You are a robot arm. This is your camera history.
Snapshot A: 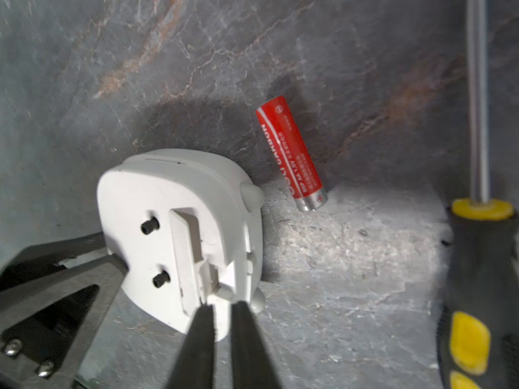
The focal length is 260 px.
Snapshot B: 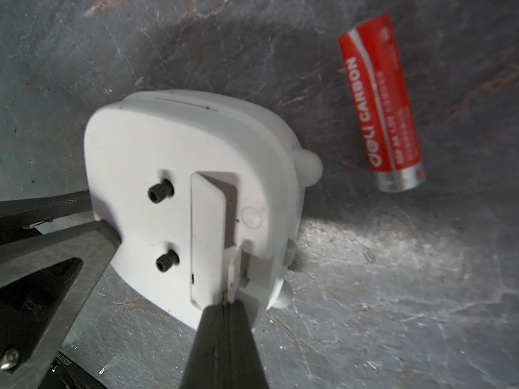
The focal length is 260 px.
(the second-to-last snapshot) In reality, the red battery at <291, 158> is 0.5 inches wide.
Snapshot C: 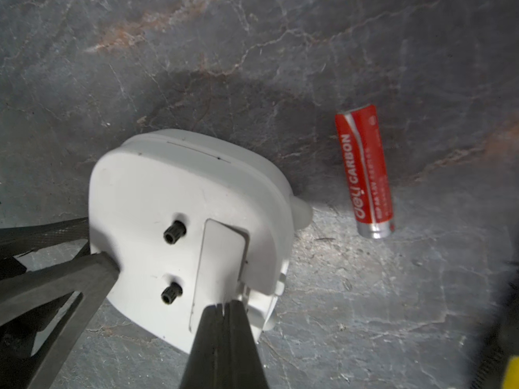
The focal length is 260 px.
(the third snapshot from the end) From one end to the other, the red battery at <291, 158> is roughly 1.9 inches.
